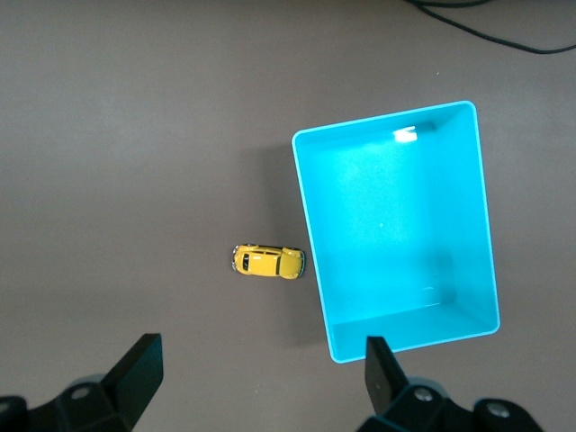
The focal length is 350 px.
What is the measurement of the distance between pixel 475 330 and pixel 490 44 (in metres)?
0.430

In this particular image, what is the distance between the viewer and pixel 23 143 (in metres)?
0.530

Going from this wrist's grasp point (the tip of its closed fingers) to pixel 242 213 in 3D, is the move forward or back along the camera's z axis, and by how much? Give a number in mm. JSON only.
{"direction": "forward", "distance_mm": 390}

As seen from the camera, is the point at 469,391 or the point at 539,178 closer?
the point at 539,178

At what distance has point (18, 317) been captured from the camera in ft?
1.840

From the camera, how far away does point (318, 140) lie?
52.1cm

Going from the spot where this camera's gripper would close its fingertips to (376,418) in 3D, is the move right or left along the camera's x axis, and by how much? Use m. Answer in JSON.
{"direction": "right", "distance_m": 0.033}

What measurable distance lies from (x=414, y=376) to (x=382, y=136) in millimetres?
405

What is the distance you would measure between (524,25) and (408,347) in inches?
20.30

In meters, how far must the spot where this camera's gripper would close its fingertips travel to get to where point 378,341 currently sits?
0.054

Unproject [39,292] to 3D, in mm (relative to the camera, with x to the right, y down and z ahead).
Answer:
(-406, 121, 557)

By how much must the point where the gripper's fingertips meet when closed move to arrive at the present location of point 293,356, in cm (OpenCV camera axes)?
(1.7, 17.4, 41.9)

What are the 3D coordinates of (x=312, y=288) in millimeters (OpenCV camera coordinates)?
(37, 116, 570)

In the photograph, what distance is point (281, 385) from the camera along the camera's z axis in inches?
23.15

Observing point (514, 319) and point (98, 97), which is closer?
point (98, 97)

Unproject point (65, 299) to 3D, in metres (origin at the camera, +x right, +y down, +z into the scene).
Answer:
(-0.365, 0.133, 0.560)

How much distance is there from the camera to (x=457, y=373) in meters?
0.593

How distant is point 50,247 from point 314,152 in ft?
1.460

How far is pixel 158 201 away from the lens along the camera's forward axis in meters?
0.547

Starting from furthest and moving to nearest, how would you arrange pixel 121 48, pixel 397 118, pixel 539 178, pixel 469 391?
1. pixel 469 391
2. pixel 539 178
3. pixel 121 48
4. pixel 397 118

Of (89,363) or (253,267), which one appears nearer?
(253,267)

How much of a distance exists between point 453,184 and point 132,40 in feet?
1.714

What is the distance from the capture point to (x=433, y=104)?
1.774ft

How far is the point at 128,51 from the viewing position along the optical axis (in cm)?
51.9

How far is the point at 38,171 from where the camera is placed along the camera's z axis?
0.536m

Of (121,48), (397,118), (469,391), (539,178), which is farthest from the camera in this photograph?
(469,391)

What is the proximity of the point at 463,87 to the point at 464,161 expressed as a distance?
0.146 metres
